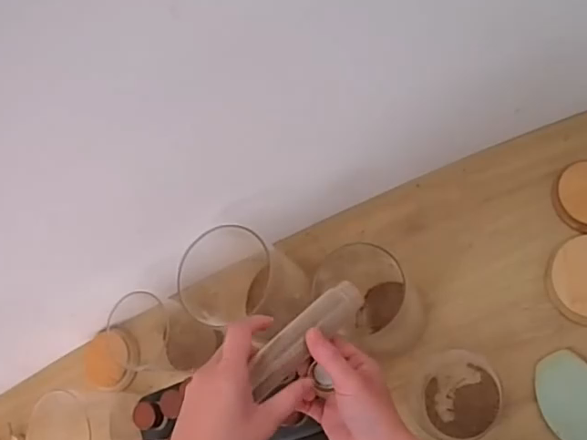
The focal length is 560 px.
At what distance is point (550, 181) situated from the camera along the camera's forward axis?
1.945ft

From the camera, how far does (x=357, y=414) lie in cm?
39.1

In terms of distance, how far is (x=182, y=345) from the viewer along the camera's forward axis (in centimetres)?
67.8

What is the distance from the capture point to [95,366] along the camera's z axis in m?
0.697

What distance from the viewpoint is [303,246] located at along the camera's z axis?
0.658 meters

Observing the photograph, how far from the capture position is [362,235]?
0.647 meters

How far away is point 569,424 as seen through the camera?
0.486m

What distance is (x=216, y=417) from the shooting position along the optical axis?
362mm

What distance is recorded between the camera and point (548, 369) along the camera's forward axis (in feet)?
1.690
